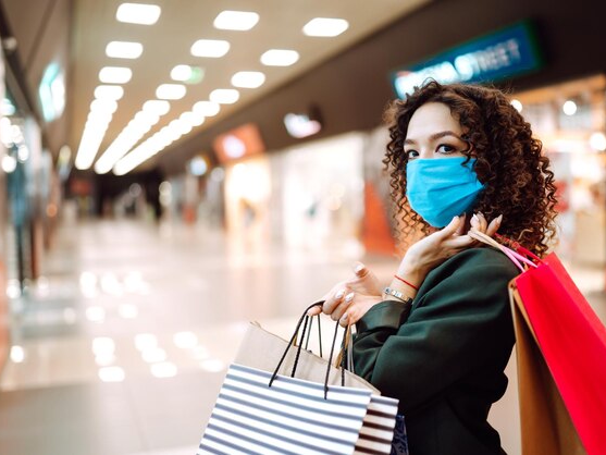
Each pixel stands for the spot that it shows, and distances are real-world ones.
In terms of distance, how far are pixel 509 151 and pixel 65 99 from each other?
1513 cm

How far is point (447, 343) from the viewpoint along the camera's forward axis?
1.07m

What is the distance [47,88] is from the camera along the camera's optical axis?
10.1m

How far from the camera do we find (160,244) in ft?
58.7

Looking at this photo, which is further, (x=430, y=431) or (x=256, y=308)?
(x=256, y=308)

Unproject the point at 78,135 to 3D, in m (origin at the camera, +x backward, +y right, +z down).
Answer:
(-25.10, -9.13, -3.75)

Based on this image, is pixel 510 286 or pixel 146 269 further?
pixel 146 269

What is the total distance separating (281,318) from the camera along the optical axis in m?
6.46

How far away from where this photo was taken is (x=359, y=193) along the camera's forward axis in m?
13.9

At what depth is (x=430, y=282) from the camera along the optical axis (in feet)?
3.88

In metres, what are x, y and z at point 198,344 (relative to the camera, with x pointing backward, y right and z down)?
(-5.32, -0.90, 1.01)

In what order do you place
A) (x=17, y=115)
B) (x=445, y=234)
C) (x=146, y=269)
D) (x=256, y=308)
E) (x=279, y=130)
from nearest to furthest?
1. (x=445, y=234)
2. (x=256, y=308)
3. (x=17, y=115)
4. (x=146, y=269)
5. (x=279, y=130)

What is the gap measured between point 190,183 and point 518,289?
111ft

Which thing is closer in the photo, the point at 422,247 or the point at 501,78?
the point at 422,247

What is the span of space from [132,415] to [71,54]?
29.2ft

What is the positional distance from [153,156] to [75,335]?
3044 cm

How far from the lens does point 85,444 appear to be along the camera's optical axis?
3233mm

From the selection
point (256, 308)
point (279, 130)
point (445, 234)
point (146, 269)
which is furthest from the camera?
point (279, 130)

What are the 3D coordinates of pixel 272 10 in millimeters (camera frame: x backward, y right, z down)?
(-8407, -417, -2979)

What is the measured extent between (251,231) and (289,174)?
3585 mm

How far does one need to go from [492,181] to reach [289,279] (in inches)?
329

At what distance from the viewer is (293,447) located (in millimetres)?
1042

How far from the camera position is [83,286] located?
30.2ft
